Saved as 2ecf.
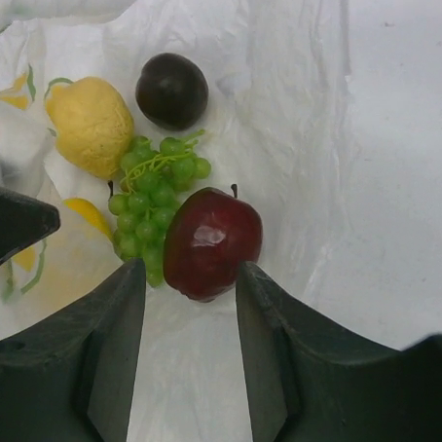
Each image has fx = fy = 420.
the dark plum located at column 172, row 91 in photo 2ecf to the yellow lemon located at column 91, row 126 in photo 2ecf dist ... 7.4 centimeters
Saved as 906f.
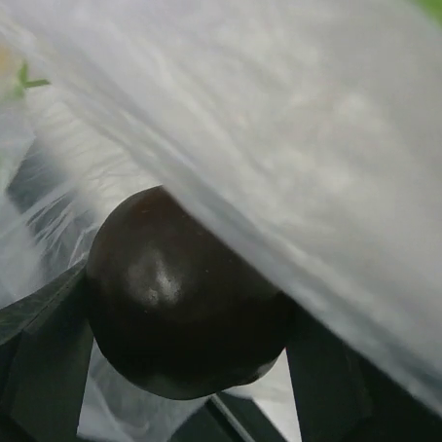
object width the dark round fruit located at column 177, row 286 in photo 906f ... 6.2 centimeters
